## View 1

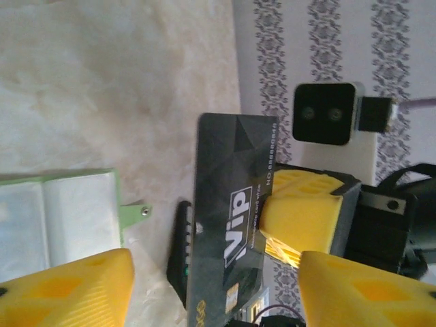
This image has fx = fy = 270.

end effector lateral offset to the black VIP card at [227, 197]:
right by 0.004 m
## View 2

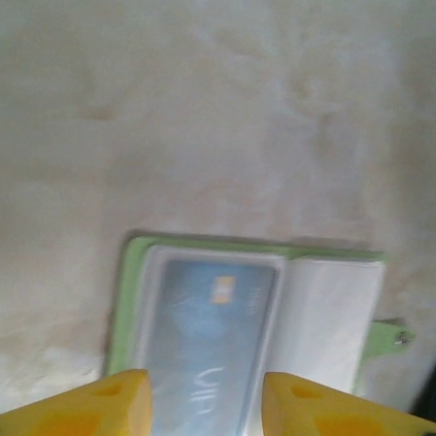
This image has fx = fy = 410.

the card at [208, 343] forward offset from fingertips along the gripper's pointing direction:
0.058 m
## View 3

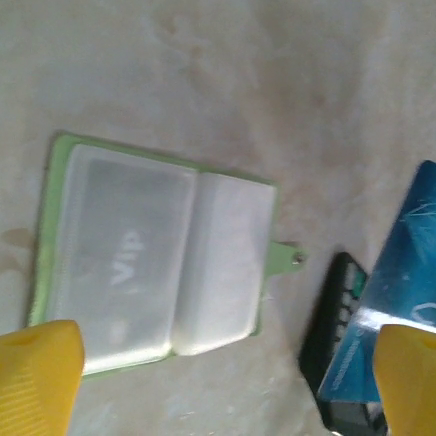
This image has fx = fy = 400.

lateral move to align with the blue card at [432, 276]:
right by 0.068 m
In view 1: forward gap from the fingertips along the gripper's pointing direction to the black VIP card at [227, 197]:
0.011 m
